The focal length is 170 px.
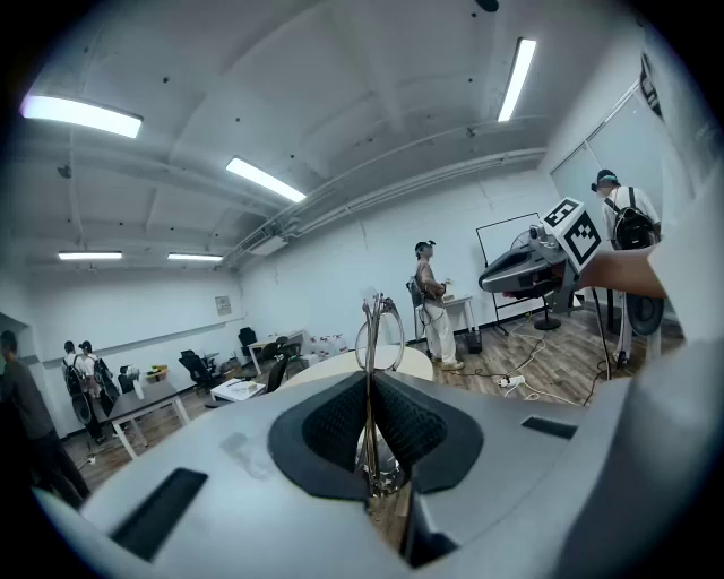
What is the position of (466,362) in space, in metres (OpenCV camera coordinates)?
(1.264, 0.917, 1.856)

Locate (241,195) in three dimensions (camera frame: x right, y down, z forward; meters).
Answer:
(-2.231, -1.703, 2.460)

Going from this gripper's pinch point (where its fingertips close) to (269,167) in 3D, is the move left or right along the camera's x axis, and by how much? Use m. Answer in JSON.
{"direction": "left", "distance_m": 1.558}

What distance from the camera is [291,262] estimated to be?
3.94m

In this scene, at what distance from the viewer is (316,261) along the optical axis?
3.69m

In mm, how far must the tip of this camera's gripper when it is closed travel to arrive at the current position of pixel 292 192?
2593

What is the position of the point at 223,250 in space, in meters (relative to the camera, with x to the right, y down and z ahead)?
(-3.564, -0.976, 3.526)

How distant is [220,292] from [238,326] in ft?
3.71

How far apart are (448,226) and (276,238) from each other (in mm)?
3394

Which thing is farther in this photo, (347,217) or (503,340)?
(347,217)

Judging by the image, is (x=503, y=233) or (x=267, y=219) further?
(x=267, y=219)

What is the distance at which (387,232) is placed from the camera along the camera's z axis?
3.15 metres

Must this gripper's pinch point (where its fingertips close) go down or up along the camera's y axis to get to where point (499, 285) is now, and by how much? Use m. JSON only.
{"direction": "up", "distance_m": 0.059}

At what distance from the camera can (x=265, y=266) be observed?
424.8 cm

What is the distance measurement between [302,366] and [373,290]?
2073mm

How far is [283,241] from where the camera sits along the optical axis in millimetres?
3552

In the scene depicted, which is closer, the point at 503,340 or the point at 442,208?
the point at 503,340

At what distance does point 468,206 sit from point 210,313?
645.3 centimetres

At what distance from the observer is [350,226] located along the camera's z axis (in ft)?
11.14

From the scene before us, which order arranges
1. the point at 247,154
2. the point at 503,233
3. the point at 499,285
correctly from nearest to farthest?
the point at 499,285 → the point at 247,154 → the point at 503,233

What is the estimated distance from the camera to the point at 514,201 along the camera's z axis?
2.30 m

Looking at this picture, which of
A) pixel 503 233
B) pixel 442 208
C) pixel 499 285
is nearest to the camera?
pixel 499 285

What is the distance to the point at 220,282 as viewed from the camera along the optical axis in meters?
4.06

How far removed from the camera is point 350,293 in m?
3.44

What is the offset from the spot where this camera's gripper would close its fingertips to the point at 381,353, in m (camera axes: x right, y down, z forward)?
(0.114, 0.420, 1.099)

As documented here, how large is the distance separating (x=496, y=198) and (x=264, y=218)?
186.26 inches

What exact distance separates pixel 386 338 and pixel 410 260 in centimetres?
149.6
